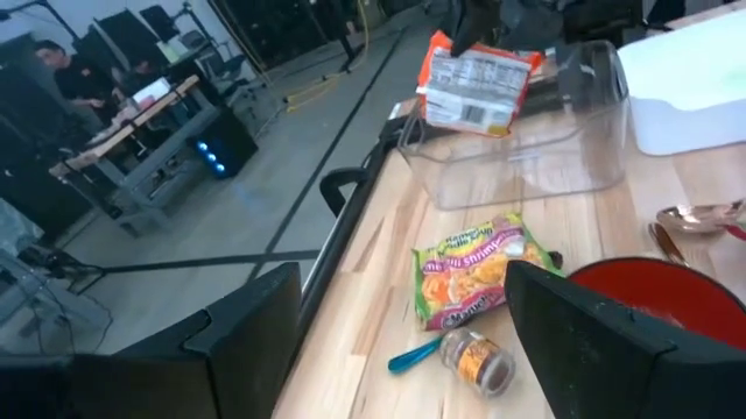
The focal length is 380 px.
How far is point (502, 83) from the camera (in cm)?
44.9
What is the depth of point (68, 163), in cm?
307.2
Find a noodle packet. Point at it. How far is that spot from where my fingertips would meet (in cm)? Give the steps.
Where the fingertips would meet: at (410, 279), depth: about 11.0 cm
Noodle packet: at (459, 267), depth: about 38.1 cm
Ahead = object depth - fingertip depth = 38.1 - 11.0 = 27.1 cm
Right of the fingertips: about 7.5 cm
Down from the fingertips: about 3.5 cm
Total distance = sqrt(ahead^2 + right^2 + down^2) = sqrt(27.1^2 + 7.5^2 + 3.5^2) = 28.3 cm
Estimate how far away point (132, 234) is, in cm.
372.1
